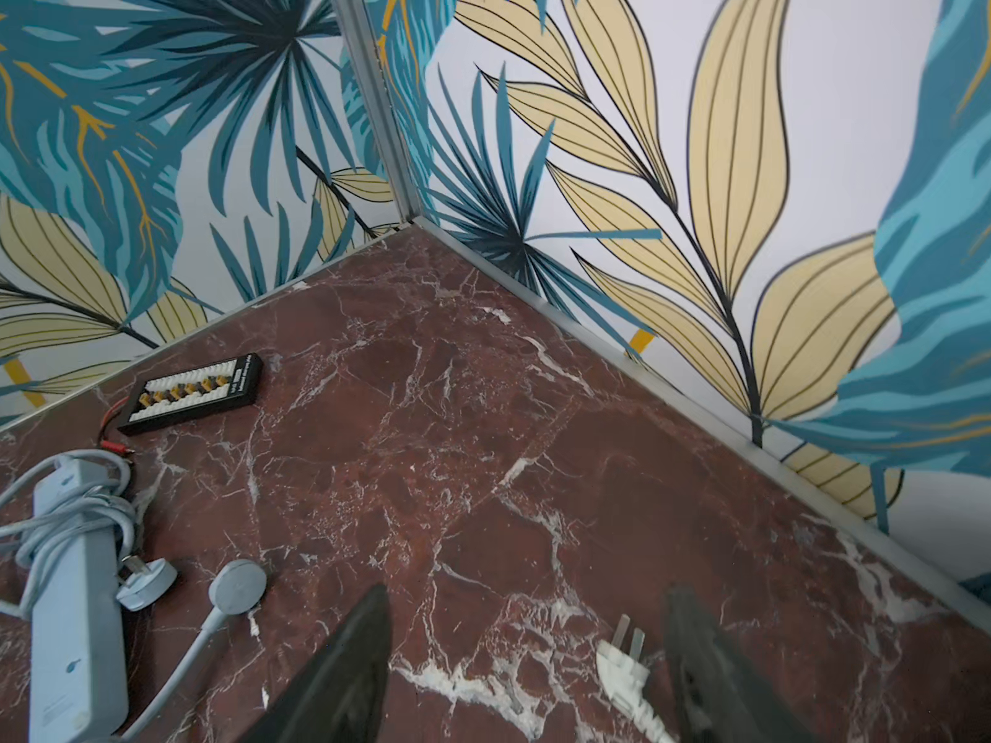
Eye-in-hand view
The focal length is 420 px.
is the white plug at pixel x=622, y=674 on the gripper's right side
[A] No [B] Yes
[B] Yes
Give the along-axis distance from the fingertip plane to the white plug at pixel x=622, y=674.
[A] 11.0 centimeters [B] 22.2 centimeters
[A] 11.0 centimeters
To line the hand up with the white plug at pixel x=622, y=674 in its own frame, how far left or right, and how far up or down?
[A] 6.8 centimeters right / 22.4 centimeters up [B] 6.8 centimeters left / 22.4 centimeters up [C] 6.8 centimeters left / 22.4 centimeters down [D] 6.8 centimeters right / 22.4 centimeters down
[D] 6.8 centimeters right / 22.4 centimeters down
